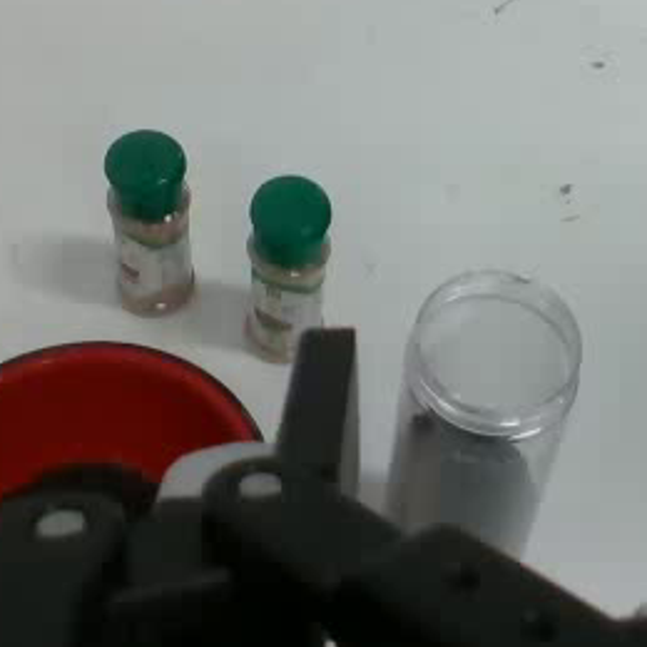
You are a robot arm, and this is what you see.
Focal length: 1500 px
The 3D distance between the jar at 145,165 and the red bowl at 95,414 comes to 4 inches.
Along the camera's viewing axis, the red bowl is 27 inches out.
